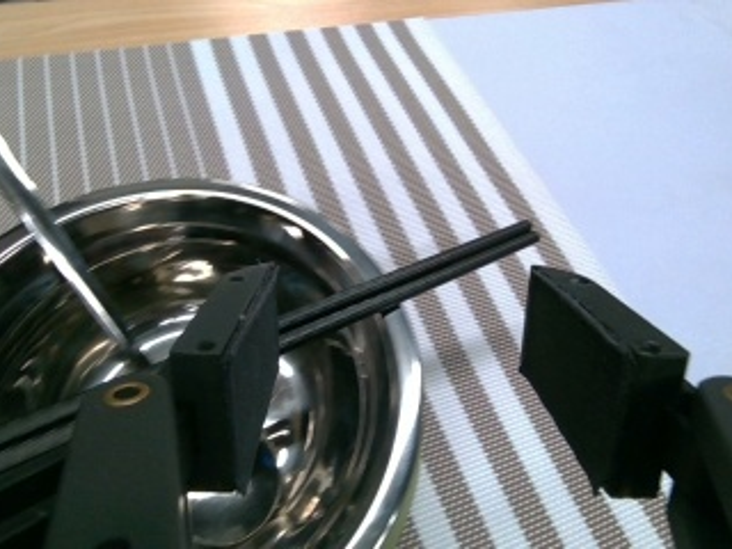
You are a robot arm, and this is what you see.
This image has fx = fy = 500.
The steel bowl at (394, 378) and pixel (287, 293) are 6 cm apart.
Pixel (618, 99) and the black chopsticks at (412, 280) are 24 cm apart.
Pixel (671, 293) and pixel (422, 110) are 16 cm apart.
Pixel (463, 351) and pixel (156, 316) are 12 cm apart.
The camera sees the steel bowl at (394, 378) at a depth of 14 cm.
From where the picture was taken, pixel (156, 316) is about 18 cm away.
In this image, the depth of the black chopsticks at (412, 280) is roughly 15 cm.
